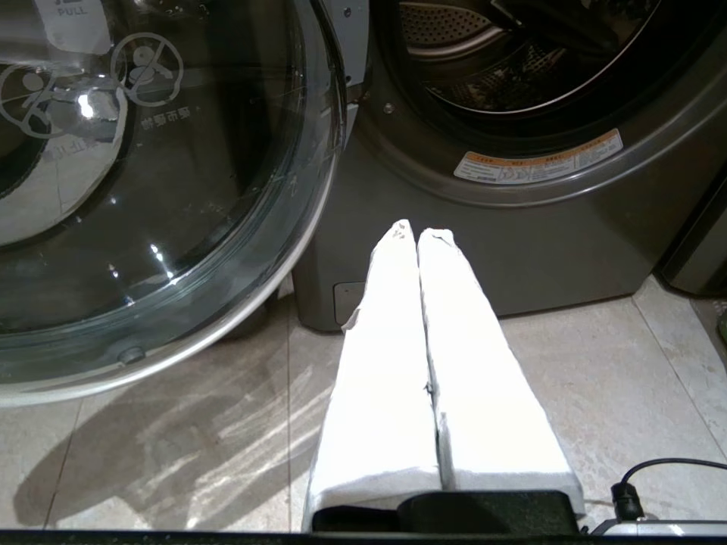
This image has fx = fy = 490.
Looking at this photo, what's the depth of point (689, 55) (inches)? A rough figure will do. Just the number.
24
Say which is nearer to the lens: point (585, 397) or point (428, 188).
point (428, 188)
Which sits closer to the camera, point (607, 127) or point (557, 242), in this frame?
point (607, 127)
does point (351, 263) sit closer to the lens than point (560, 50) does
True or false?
true
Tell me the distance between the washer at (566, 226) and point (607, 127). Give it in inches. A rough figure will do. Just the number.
6
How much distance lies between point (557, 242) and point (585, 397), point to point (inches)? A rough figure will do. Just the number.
10
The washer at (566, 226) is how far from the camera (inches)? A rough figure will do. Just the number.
29
